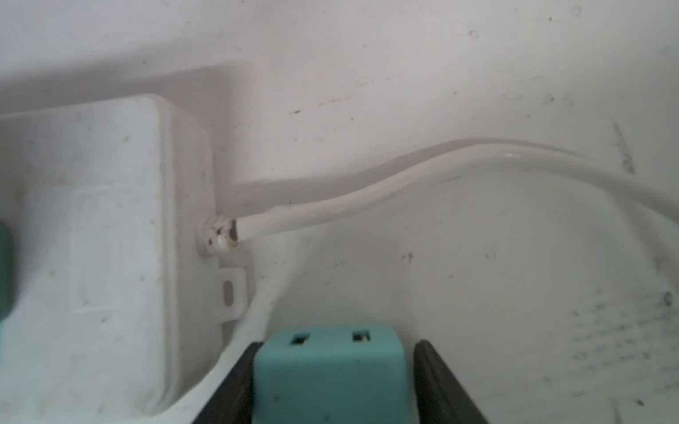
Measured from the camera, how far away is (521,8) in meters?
0.11

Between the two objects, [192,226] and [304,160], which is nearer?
[192,226]

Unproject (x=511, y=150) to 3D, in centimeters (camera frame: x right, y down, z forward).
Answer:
(6.1, -2.1, 10.4)

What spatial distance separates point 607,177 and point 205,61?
0.497ft

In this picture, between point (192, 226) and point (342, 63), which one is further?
point (342, 63)

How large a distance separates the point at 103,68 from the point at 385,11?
113 mm

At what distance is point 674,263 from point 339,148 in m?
0.12

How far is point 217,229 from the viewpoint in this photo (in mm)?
88

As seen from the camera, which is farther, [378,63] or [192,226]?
[378,63]

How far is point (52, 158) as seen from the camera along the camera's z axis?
0.08 meters

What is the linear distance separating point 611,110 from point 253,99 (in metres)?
0.13

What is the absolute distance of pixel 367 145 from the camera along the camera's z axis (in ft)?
0.35

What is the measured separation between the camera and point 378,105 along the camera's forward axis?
108 millimetres

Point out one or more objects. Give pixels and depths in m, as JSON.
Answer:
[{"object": "teal plug", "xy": [329, 390], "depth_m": 0.076}]

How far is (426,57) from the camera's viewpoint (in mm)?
108

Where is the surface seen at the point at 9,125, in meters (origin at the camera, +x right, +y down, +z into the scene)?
(-0.091, -0.022, 0.081)

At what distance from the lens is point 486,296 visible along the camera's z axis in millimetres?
102

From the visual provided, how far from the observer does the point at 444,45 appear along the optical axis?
0.355 feet
